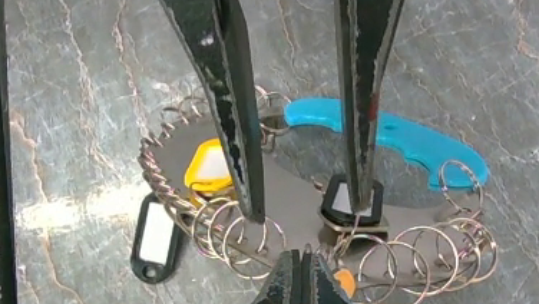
- Suppose the picture is drawn on a screen starting at its top row. Which shows up first, the yellow-headed key at 208,169 or the black tag at 152,238?
= the yellow-headed key
- If you push the black tag at 152,238 sideways from its right side, as seen from the camera, does it move toward the gripper or away from the gripper?
= away from the gripper
- On which side of the black tag at 152,238, right or left as the camera sees it, should a brace go so it doesn't tip when the gripper pulls it sideways?
= right
